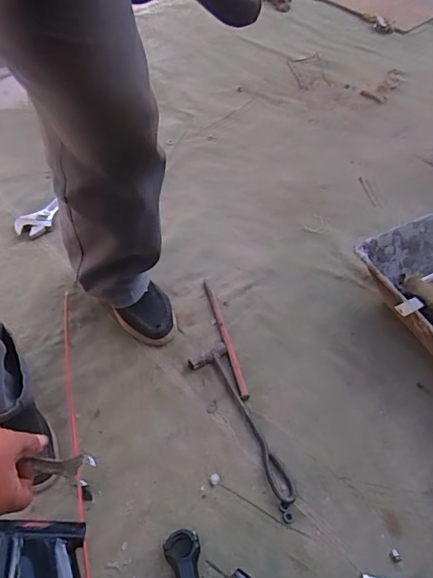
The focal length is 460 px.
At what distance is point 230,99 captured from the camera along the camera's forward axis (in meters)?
1.452

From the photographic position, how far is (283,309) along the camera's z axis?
908mm

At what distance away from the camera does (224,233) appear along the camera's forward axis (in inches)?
43.29

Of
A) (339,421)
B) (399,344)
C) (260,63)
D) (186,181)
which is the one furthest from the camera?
(260,63)

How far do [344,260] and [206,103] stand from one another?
0.726m

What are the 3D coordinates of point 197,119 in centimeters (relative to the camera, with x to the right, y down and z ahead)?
(-5.7, -49.0, 140.0)

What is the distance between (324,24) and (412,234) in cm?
115.7

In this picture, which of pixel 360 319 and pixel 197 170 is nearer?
pixel 360 319

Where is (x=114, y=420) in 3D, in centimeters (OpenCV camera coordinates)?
(-17.3, 22.5, 77.2)

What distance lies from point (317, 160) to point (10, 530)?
3.548ft

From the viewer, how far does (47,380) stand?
31.74 inches

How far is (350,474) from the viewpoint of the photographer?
0.708m

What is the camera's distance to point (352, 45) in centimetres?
168.2

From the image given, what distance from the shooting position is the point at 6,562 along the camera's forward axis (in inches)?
21.83

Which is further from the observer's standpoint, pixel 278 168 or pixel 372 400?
pixel 278 168

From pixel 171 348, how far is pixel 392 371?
405 mm

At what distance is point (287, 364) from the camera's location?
0.828 m

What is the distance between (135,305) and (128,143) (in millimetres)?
365

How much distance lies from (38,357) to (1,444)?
449mm

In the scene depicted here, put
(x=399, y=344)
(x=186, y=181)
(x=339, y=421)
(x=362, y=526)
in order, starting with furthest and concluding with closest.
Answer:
1. (x=186, y=181)
2. (x=399, y=344)
3. (x=339, y=421)
4. (x=362, y=526)

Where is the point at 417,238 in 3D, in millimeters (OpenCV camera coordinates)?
(404, -99, 955)

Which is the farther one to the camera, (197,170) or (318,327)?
(197,170)

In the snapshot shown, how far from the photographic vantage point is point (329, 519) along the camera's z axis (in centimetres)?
66.8
